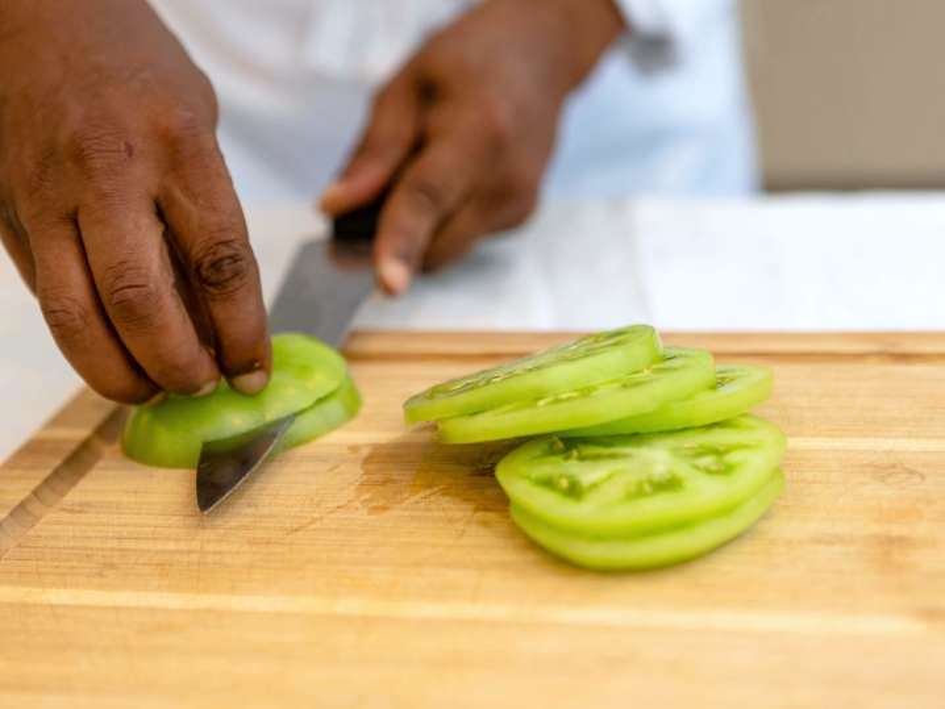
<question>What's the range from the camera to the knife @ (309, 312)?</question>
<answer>66.4 centimetres</answer>
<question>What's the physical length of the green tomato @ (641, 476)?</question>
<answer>7.5 centimetres</answer>
